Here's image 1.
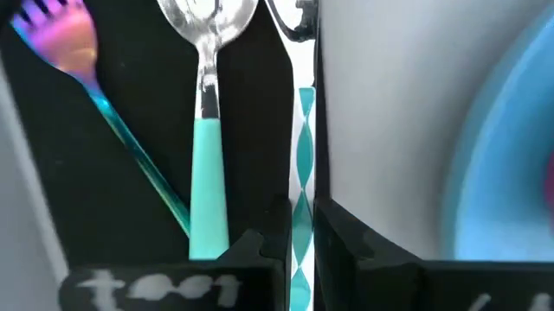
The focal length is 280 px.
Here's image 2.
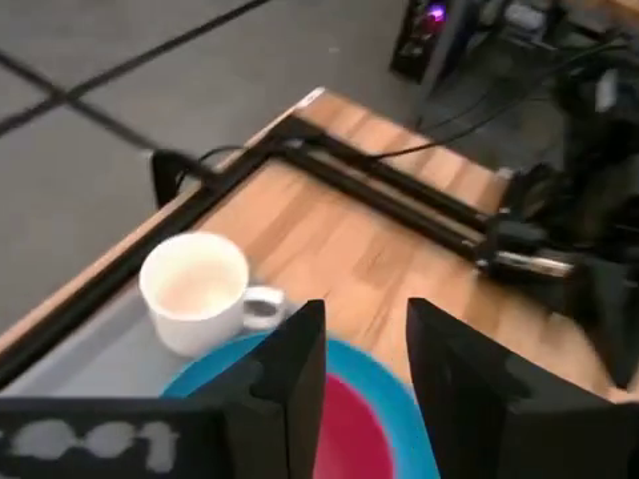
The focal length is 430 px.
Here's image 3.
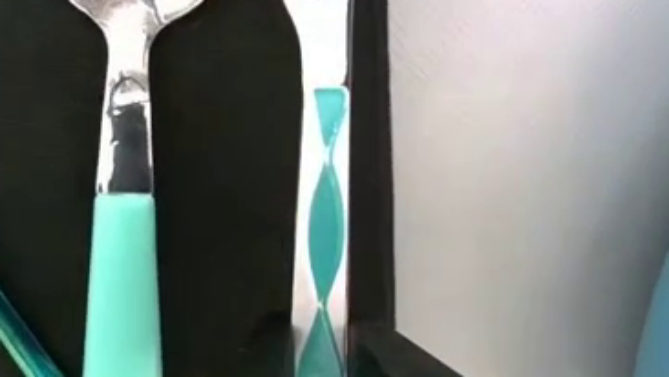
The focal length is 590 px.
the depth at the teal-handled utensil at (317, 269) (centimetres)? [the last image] 11
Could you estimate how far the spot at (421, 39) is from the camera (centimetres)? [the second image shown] 224
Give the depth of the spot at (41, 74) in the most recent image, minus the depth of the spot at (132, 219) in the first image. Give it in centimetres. -2
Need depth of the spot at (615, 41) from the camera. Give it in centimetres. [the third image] 14
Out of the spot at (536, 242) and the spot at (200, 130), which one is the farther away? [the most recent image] spot at (536, 242)
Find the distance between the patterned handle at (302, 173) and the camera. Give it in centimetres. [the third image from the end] 11
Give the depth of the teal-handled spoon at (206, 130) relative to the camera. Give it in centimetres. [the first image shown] 11
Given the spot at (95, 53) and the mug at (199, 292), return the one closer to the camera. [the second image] mug at (199, 292)
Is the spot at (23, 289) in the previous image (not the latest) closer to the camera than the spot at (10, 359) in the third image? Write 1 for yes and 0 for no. 0
